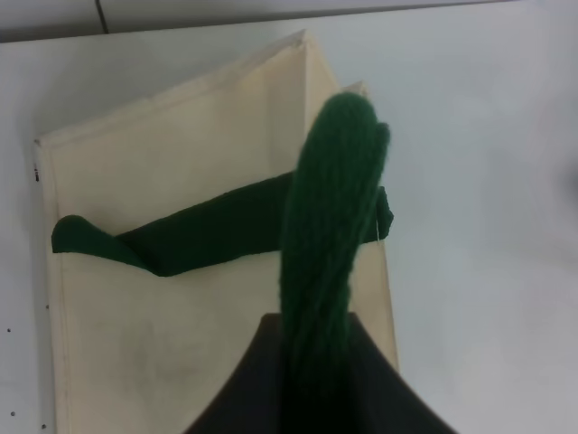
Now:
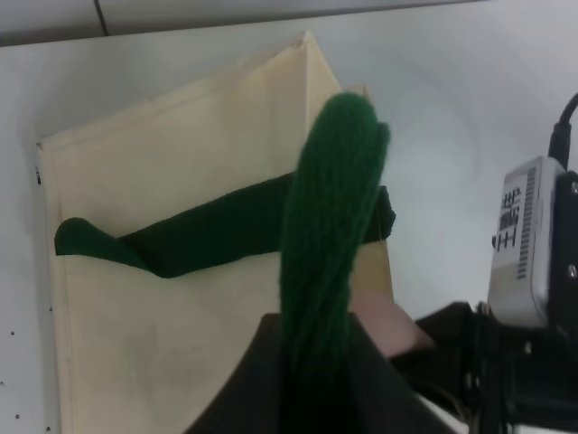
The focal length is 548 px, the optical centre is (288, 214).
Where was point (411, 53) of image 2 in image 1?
[411, 54]
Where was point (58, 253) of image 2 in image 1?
[55, 251]
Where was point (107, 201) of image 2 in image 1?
[105, 199]
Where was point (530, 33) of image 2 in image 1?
[530, 35]
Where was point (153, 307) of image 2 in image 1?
[150, 306]
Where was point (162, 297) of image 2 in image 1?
[159, 296]
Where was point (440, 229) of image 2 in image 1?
[438, 230]
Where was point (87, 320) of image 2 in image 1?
[83, 318]
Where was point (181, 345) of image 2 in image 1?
[177, 344]
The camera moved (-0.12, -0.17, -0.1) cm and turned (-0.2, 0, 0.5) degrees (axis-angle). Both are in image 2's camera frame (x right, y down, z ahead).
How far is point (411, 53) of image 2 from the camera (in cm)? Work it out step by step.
Match in image 1: (411, 54)
Lens distortion: small
Corrected for the turn = (411, 54) rotated by (0.2, 0, -0.5) degrees = (410, 51)
Parallax in y = 51 - 53 = -2 px, too small to triangulate
Depth ~ 48.4 cm
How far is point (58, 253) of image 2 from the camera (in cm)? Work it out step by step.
Match in image 1: (55, 251)
Lens distortion: small
Corrected for the turn = (55, 251) rotated by (0.2, 0, -0.5) degrees = (55, 251)
Parallax in x = 55 - 58 = -3 px, too small to triangulate
Depth ~ 42.6 cm
